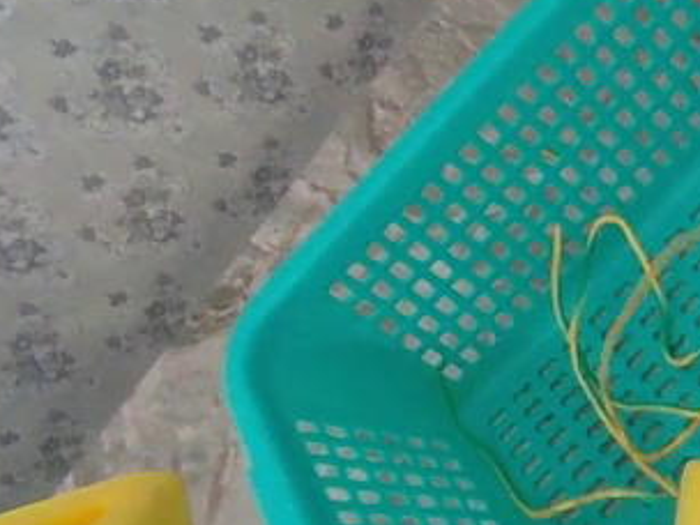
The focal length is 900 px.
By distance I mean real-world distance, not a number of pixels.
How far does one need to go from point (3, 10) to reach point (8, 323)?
197mm

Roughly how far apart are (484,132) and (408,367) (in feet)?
0.342

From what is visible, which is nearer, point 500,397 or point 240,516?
point 500,397

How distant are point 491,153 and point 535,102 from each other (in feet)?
0.084

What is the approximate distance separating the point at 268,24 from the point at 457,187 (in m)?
0.271

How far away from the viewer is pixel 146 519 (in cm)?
8.7

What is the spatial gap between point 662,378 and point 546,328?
57 mm

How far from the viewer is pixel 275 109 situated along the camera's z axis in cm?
60.0

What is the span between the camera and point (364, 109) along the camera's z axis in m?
0.545

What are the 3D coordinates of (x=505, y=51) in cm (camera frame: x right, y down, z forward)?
(5.8, -7.8, 32.5)

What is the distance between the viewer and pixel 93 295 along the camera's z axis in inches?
23.65

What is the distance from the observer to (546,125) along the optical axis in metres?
0.342

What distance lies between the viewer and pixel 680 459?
32.5cm

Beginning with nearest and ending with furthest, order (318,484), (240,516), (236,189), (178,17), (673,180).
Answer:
(318,484) → (673,180) → (240,516) → (178,17) → (236,189)

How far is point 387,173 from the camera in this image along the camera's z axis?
1.113 feet

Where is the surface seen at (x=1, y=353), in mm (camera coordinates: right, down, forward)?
(-217, 55, 589)

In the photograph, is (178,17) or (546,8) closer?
(546,8)

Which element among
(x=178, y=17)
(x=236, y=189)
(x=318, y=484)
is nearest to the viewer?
(x=318, y=484)

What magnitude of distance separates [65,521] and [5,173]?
0.489 meters

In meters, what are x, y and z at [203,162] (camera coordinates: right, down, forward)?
(-0.095, -0.066, 0.593)

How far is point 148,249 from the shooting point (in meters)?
0.604

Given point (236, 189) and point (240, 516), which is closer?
point (240, 516)

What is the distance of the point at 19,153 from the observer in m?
0.532
